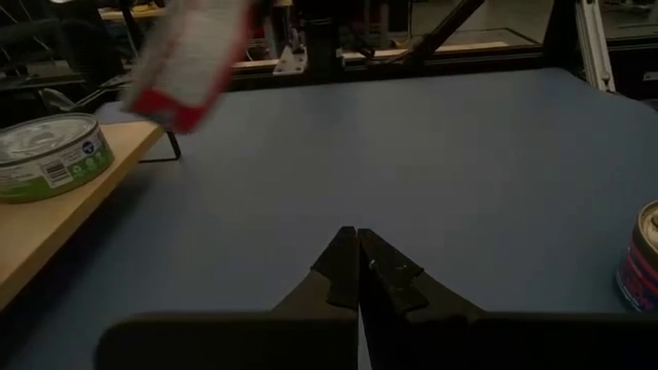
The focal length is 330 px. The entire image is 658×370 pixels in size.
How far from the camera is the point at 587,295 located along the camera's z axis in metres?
0.193

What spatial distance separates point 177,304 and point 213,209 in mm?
95

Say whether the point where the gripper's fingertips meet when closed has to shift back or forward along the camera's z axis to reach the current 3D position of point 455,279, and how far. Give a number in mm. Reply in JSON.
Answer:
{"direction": "forward", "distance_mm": 100}

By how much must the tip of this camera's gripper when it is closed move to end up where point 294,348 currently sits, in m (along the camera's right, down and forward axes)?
(-0.014, -0.002, -0.073)

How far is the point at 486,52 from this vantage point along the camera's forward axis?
54.8cm

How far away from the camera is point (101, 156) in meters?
0.262

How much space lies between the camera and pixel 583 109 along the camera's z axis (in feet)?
1.266

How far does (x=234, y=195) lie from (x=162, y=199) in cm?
6.8

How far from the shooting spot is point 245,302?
20.8cm

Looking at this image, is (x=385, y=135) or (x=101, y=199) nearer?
(x=101, y=199)

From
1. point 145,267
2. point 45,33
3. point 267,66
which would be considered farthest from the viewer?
point 45,33

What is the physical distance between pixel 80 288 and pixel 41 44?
4.052 meters

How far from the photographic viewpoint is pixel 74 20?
1082 millimetres

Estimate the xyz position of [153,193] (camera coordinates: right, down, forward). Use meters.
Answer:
(-0.168, 0.005, 0.314)

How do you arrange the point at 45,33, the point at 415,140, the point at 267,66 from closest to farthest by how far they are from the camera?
the point at 415,140 → the point at 267,66 → the point at 45,33

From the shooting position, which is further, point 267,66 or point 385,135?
point 267,66

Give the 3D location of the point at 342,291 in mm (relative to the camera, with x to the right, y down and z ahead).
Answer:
(2, 20, 65)

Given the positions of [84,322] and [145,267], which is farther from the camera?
[145,267]

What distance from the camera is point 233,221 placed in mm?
273

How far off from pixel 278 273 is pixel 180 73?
0.136 meters

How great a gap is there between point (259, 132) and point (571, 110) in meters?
0.369

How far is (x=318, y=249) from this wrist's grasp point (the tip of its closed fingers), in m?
0.135

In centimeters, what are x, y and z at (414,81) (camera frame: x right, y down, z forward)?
(12.7, -16.3, 50.6)

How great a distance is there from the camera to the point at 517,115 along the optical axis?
38.8 centimetres

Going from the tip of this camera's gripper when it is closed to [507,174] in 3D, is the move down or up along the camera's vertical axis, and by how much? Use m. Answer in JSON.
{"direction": "up", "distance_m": 0.032}

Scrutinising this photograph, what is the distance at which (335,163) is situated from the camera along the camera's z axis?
0.332 m

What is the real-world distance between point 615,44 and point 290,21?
1.683 feet
